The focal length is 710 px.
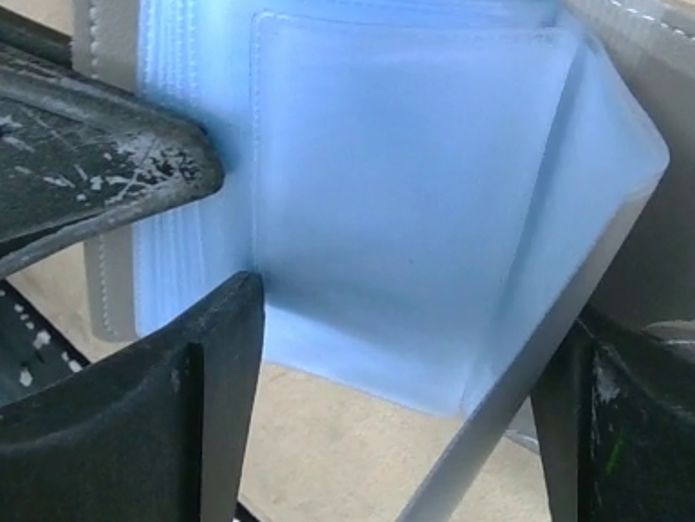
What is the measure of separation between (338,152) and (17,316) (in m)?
0.227

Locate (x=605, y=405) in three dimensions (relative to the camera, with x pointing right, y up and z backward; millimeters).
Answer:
(33, -18, -89)

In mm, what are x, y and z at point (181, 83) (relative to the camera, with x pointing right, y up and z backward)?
(-27, 29, -117)

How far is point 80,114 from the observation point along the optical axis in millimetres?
113

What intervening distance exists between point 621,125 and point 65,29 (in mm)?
176

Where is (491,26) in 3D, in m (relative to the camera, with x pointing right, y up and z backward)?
(0.022, 0.036, -0.106)

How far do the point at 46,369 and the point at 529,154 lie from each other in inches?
9.80

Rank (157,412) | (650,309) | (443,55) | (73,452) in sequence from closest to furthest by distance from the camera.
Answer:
(73,452), (157,412), (443,55), (650,309)

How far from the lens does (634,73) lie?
11.8 cm

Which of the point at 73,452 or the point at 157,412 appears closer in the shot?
the point at 73,452

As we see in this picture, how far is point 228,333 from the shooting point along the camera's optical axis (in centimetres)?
11.8

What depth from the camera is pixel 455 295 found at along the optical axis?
0.134 metres

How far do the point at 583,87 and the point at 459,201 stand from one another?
0.028 meters

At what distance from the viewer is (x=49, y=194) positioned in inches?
4.79

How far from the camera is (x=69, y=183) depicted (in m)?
0.121

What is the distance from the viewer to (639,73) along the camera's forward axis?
0.118 meters

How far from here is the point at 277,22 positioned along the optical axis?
10.8 cm

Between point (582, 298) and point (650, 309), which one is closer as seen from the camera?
point (582, 298)

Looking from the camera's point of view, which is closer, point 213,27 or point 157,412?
point 157,412

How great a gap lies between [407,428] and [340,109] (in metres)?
0.106

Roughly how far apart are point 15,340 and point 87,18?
0.231 m

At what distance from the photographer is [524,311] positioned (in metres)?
0.124

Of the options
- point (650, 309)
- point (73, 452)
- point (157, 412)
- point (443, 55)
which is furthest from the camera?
point (650, 309)
